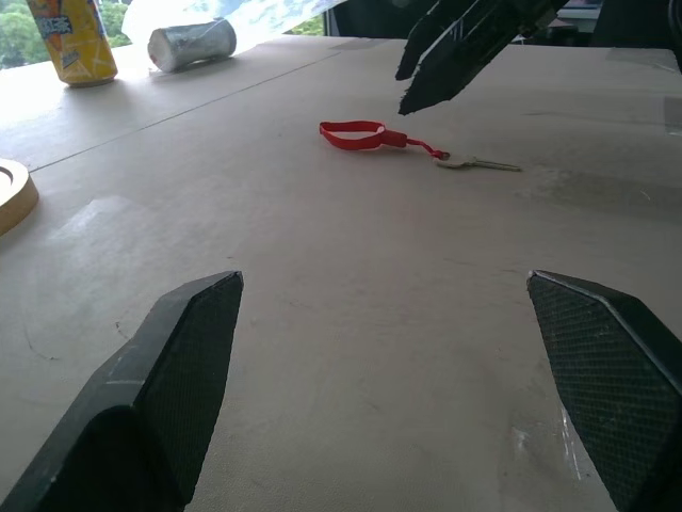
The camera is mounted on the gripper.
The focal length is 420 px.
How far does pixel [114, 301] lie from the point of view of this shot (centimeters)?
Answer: Roughly 18.4 cm.
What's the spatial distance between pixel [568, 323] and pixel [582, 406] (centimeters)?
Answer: Best guess: 1.6 cm.
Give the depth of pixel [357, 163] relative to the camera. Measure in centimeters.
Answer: Maybe 28.6 cm.
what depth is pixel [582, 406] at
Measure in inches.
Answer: Roughly 3.2 in from the viewpoint.
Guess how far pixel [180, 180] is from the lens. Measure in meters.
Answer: Looks like 0.280 m.
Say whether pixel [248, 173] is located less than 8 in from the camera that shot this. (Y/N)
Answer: N
